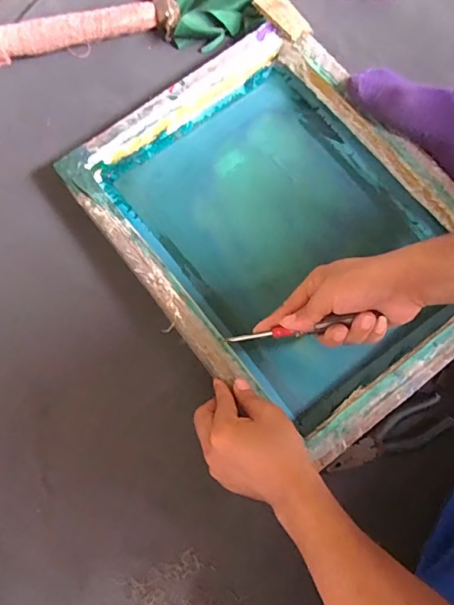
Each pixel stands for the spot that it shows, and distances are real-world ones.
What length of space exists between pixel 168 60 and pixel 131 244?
0.914 ft

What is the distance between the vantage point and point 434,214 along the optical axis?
55.8 cm

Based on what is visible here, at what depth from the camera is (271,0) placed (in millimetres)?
592

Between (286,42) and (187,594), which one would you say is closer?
(187,594)

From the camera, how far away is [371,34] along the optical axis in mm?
639

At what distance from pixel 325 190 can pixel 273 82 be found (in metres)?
0.167

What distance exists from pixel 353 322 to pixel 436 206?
20.8 cm

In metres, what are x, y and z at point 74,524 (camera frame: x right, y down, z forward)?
(-0.161, 0.235, 0.465)

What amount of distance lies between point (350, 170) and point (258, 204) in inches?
4.91

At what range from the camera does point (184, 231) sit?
56.7 centimetres

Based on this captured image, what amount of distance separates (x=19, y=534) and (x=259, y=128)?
0.550 m

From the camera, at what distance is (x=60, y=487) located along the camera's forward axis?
0.475 meters

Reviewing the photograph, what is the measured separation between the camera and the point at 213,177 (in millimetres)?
585

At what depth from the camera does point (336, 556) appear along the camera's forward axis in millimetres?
357

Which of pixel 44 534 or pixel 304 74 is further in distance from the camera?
pixel 304 74

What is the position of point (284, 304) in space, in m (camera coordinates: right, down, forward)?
(0.060, 0.004, 0.477)

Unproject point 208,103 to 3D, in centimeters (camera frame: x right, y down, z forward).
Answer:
(-2.4, -25.6, 60.3)

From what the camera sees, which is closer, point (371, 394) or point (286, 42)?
point (371, 394)

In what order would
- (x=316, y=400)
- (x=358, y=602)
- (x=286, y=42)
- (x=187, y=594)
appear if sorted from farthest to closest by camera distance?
1. (x=286, y=42)
2. (x=316, y=400)
3. (x=187, y=594)
4. (x=358, y=602)

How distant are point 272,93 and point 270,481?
48.7 cm

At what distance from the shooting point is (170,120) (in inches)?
22.80

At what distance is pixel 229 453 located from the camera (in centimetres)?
41.7

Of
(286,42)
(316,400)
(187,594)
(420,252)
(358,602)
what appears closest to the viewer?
(358,602)
